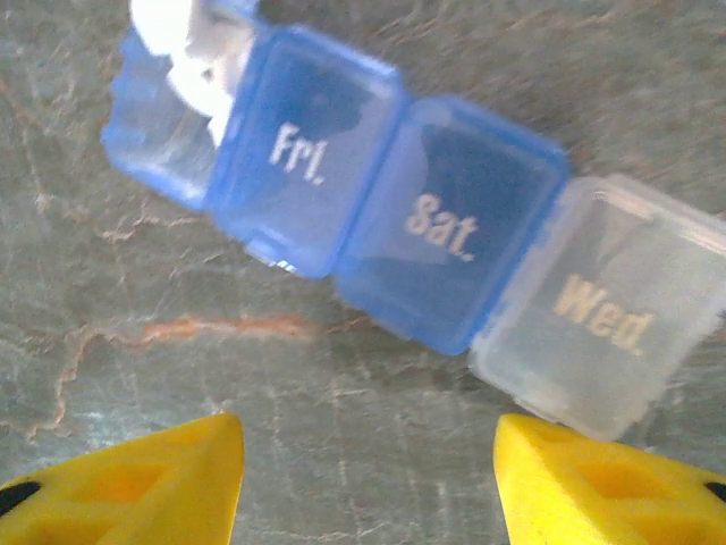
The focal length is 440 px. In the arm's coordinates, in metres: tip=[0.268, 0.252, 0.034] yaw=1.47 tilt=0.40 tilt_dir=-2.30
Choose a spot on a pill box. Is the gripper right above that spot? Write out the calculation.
Pill box: pixel (397, 193)
Where the gripper would land: (392, 395)
Error right in the image ≈ 0.007 m
Error up in the image ≈ 0.051 m
Image right, in the arm's axes = (cos(yaw), sin(yaw)) = (cos(1.47), sin(1.47)) = (0.101, 0.995)
Image up, in the arm's axes = (-sin(yaw), cos(yaw)) = (-0.995, 0.101)
Move = error right × image right + error up × image up = 0.007 × (0.101, 0.995) + 0.051 × (-0.995, 0.101) = (-0.050, 0.012) m
New position = tip + move = (0.268, 0.252) + (-0.050, 0.012) = (0.218, 0.264) m
Distance to move = √((-0.050)² + 0.012²) = 0.051 m
Lined up (within 0.02 m)? 0.051 ≥ 0.02, so no
